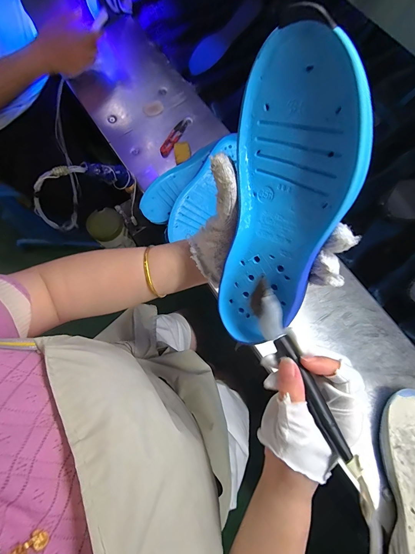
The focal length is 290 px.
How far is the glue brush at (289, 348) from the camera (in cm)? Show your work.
Edges: (258, 281), (355, 476)
Real size parallel to the image plane ≈ 17.9 cm
Size in pixels = √((355 - 258)² + (476 - 281)²) = 218 px
Depth = focal length · real size / size in pixels = 290 · 17.9 / 218 = 23.8 cm
